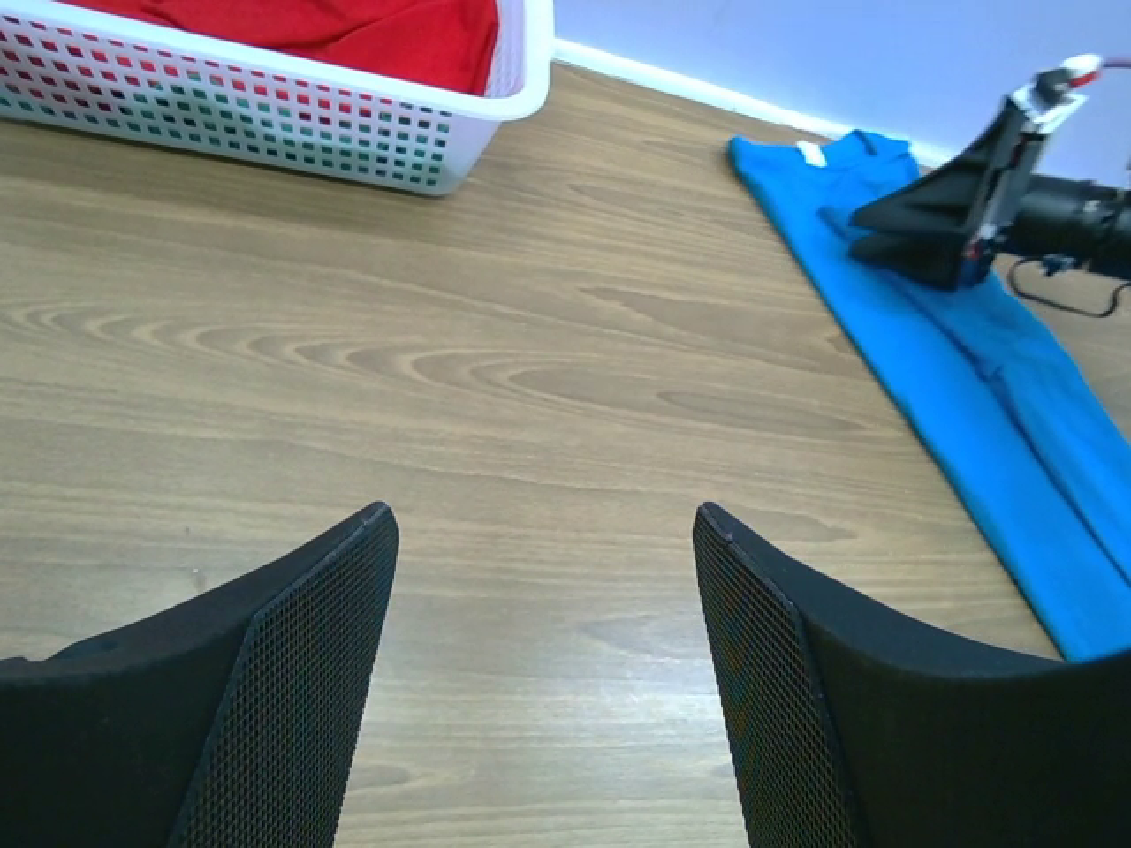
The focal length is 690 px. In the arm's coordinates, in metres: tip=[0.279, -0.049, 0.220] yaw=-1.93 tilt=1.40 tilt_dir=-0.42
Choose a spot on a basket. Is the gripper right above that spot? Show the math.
Basket: at (80, 69)
Spot straight below the gripper: (428, 683)
Error right in the image ≈ -0.206 m
Error up in the image ≈ 0.271 m
Image right, in the arm's axes = (cos(yaw), sin(yaw)) = (cos(-1.93), sin(-1.93)) = (-0.352, -0.936)
Image up, in the arm's axes = (-sin(yaw), cos(yaw)) = (0.936, -0.352)
Move = error right × image right + error up × image up = -0.206 × (-0.352, -0.936) + 0.271 × (0.936, -0.352) = (0.326, 0.097) m
New position = tip + move = (0.279, -0.049) + (0.326, 0.097) = (0.605, 0.048) m
Distance to move = √(0.326² + 0.097²) = 0.340 m
Lined up (within 0.02 m)? 0.340 ≥ 0.02, so no
